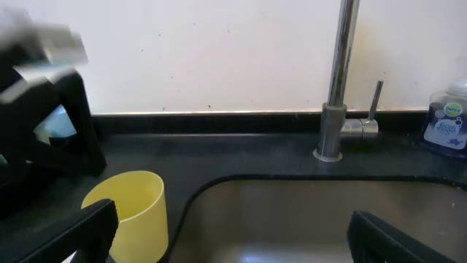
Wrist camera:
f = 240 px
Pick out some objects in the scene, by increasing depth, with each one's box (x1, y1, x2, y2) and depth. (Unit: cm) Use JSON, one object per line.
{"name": "yellow cup", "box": [82, 171, 168, 263], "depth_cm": 22.3}
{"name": "sink", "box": [169, 180, 467, 263], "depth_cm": 31.6}
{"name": "metal faucet", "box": [313, 0, 383, 162], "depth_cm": 39.8}
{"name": "soap bottle", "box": [419, 79, 467, 159], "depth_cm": 43.0}

